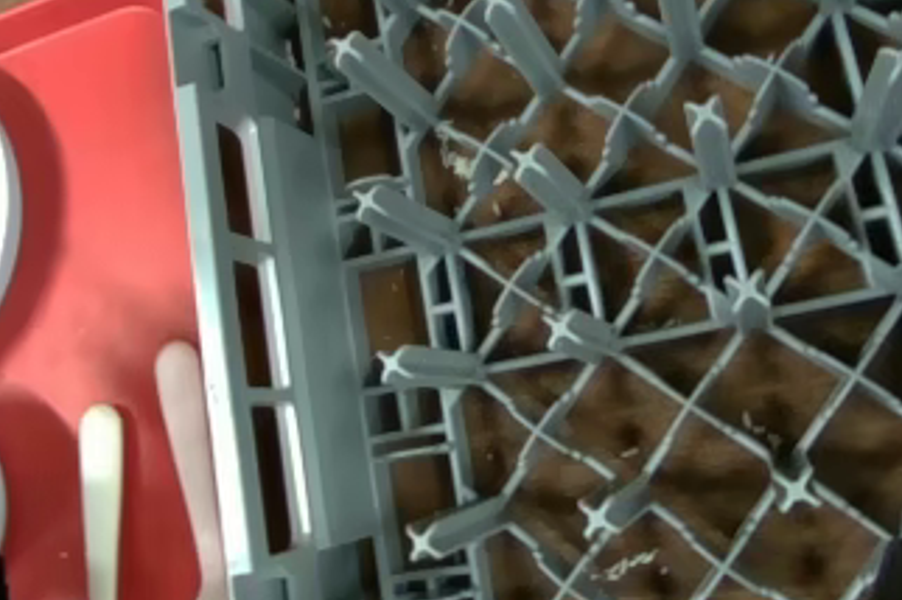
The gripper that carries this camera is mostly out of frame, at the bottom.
Query: How big is the sideways gap from the hand to the dishwasher rack located at column 732, row 164, and which way?
Result: Right 100 millimetres
Query: What distance along the pointing axis separates the jaws from the dishwasher rack located at column 732, row 164?
Result: Approximately 226 millimetres
